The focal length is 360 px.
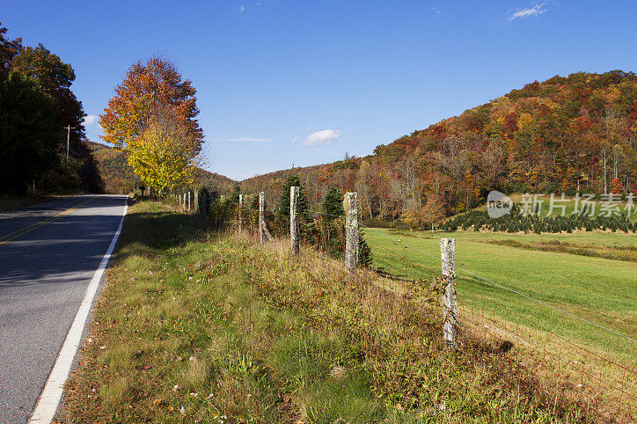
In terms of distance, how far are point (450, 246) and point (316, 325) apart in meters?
2.05

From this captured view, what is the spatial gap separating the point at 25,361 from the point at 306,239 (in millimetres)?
9047

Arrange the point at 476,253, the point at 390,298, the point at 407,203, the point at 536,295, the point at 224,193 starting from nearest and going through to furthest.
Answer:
the point at 390,298, the point at 536,295, the point at 476,253, the point at 224,193, the point at 407,203

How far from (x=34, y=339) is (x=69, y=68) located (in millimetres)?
57098

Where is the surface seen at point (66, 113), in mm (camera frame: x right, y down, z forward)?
(-34642, -13647, 50185)

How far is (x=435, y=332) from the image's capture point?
455 centimetres

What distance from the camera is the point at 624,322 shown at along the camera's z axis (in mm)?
10216

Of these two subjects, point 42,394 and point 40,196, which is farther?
point 40,196

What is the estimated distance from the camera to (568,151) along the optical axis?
249ft

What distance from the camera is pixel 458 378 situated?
357 centimetres

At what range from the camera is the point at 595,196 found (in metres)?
57.3

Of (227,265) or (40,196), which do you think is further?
(40,196)

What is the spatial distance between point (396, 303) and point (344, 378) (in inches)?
65.6

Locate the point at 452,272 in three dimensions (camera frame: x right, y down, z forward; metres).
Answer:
(1.60, 0.72, 4.22)

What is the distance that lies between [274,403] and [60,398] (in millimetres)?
1993

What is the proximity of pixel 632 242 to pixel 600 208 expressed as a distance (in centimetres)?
2289

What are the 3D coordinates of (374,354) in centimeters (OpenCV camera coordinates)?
(64, 163, 409)

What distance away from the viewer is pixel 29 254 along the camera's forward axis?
31.4 feet

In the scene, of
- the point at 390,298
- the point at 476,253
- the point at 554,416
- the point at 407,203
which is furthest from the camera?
the point at 407,203

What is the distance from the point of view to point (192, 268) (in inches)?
322

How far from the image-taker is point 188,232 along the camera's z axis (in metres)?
13.0

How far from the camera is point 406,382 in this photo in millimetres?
3616

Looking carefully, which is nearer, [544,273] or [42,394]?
[42,394]
